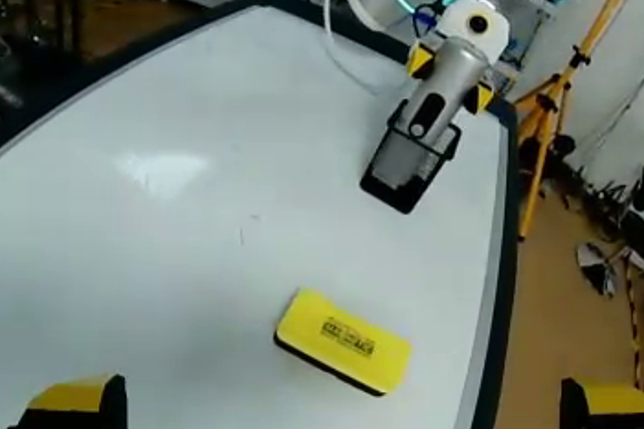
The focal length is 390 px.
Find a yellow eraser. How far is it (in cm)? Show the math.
Pixel: (344, 341)
Edge pixels: (285, 311), (403, 375)
Span in pixels = √((403 − 285)² + (375 − 311)²) = 134 px
True span ≈ 11.1 cm
Distance = focal length × true span / span in pixels = 390 × 11.1 / 134 = 32.3 cm
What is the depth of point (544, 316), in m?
1.537
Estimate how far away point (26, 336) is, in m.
0.227
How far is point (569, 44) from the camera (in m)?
1.933
